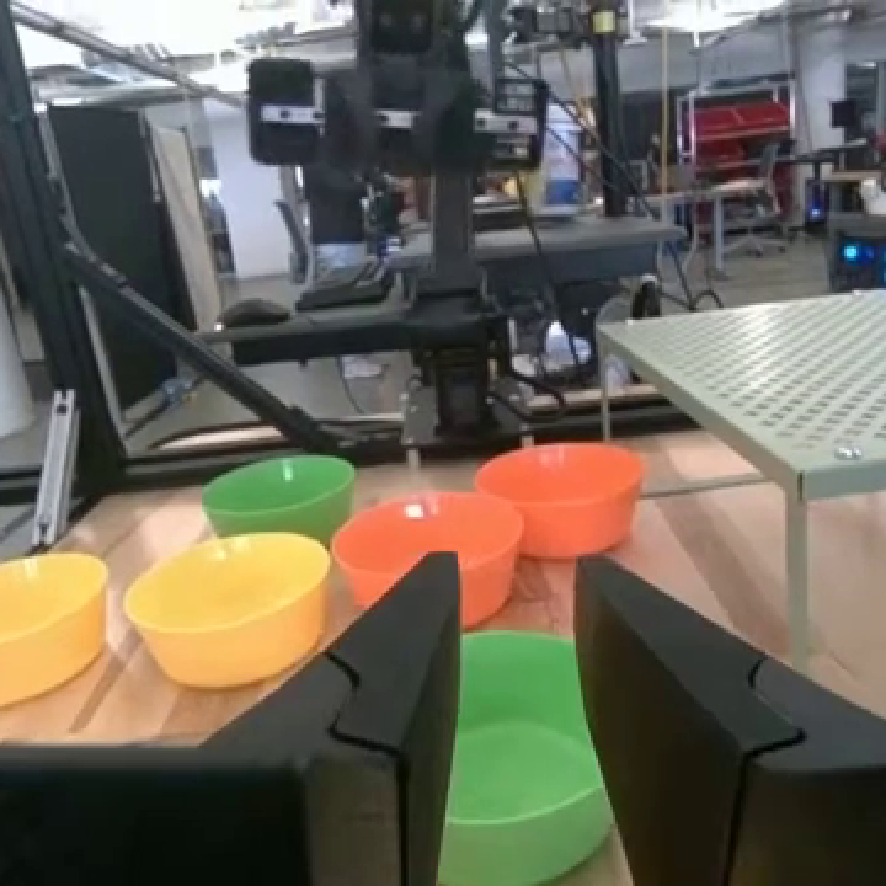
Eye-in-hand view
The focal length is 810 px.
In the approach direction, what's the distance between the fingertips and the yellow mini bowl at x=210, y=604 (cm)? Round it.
35 cm or so.
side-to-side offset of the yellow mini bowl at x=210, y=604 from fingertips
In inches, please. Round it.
Roughly 6 in left.
